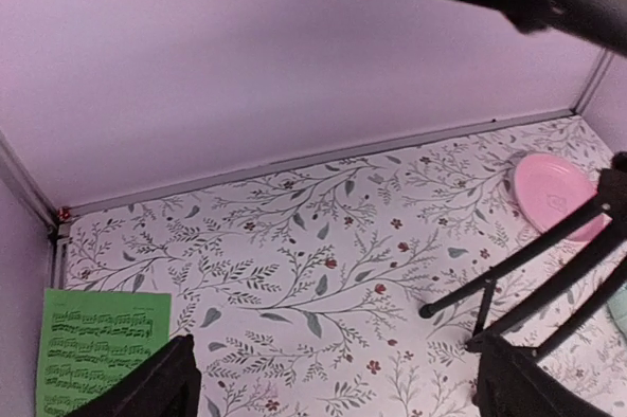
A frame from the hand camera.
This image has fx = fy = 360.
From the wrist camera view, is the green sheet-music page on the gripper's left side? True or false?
true
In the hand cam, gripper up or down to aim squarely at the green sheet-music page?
down
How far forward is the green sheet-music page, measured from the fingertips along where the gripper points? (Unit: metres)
0.182
